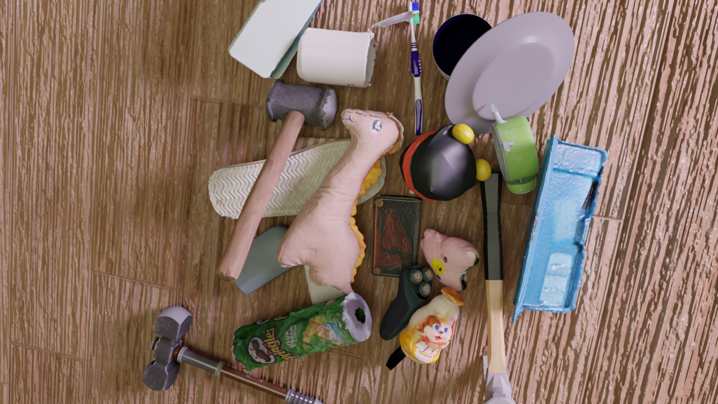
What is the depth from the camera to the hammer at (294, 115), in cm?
67.9
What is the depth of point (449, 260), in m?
0.712
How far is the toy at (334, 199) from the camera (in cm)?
73.5
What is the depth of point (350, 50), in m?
0.668
